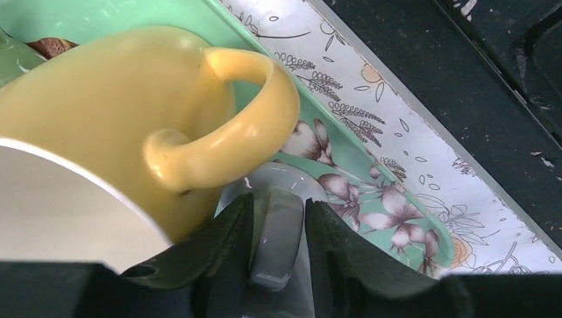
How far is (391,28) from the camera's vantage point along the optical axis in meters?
0.175

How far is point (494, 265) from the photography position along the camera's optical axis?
0.240 metres

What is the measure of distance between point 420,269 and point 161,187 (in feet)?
0.639

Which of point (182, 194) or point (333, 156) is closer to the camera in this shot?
point (182, 194)

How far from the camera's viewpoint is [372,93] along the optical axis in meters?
0.178

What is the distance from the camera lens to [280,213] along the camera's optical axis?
0.134m

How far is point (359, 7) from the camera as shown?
0.172 meters

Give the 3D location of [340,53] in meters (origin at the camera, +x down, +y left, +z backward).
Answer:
(-0.047, -0.027, -0.168)

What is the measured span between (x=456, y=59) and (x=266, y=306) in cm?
14.3

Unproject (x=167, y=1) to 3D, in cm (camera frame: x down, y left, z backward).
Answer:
(-6.8, 4.9, -16.3)

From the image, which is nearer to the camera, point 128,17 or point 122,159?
point 122,159

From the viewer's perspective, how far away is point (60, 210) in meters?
0.147

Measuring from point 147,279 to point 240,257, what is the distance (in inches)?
1.44

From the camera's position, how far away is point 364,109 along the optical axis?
7.26 inches

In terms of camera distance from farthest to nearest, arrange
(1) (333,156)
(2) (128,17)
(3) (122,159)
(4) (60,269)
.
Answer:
(1) (333,156) → (2) (128,17) → (3) (122,159) → (4) (60,269)

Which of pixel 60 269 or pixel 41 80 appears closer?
pixel 60 269

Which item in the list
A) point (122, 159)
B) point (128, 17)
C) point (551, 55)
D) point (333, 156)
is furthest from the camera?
point (333, 156)

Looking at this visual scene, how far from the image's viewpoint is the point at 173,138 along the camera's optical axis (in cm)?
10.2

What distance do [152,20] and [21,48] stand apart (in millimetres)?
67

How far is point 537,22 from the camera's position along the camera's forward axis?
0.477 feet

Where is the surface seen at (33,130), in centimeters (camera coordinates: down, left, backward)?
(-0.7, 5.7, -8.7)

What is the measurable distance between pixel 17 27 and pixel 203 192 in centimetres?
14.6
